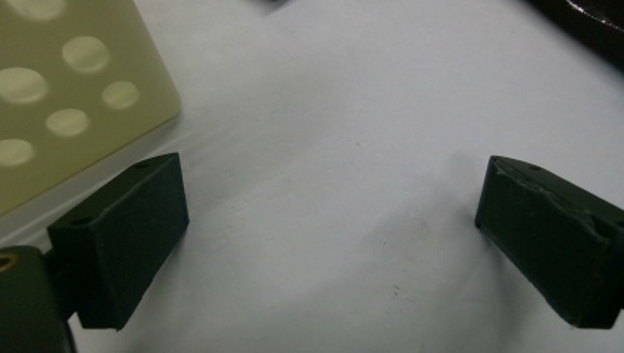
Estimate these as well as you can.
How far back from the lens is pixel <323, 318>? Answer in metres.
0.087 m
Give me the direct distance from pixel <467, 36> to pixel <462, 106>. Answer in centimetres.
3.8 cm
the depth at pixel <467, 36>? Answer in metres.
0.133 m
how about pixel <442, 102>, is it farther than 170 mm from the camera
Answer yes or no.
no
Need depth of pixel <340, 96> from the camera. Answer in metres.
0.118 m
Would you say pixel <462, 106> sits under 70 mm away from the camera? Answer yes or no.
no
